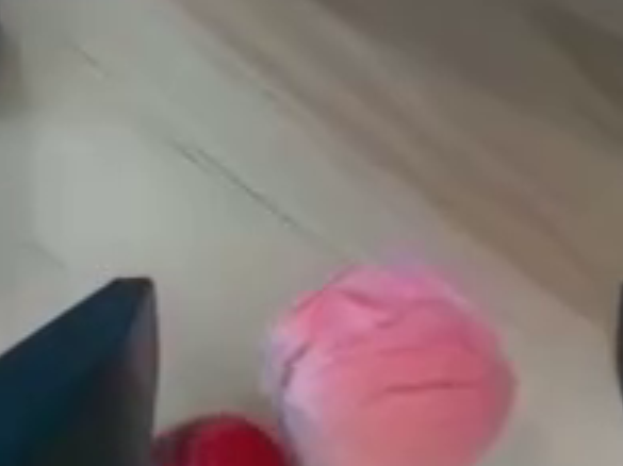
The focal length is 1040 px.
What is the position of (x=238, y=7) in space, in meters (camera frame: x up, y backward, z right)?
(0.030, -0.136, -0.010)

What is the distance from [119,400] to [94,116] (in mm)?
62

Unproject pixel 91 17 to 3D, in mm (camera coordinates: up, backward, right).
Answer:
(29, -140, -30)

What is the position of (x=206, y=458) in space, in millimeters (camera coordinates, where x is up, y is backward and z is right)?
(-27, -131, -13)

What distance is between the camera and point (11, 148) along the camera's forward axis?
0.476 ft

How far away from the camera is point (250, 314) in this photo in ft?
0.464

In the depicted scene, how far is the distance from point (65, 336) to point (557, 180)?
0.223ft

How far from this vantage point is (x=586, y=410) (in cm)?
13.5

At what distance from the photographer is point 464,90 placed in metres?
0.132

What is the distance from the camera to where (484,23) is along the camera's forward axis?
0.429 ft

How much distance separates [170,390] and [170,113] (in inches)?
1.50

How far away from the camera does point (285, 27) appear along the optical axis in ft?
0.445

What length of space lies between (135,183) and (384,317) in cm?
4.4

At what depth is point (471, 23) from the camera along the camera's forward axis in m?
0.131

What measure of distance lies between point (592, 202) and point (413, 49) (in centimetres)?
3.0

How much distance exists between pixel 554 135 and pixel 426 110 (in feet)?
0.054

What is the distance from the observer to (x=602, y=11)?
128 mm

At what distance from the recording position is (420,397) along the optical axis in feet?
0.375
